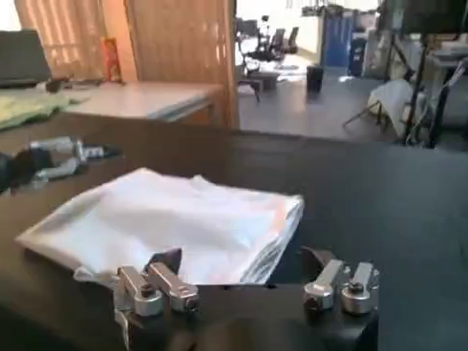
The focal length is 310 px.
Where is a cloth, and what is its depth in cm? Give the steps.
Location: (151, 214)
Edges: (27, 230), (297, 223)
Size in the image = √((297 − 27)² + (230 − 223)²) = 270 px
Actual size ≈ 33.2 cm
Depth = focal length × actual size ÷ size in the image = 310 × 33.2 ÷ 270 = 38.1 cm
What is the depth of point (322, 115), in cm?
383.3
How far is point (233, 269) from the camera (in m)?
0.314
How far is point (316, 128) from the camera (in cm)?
337.4
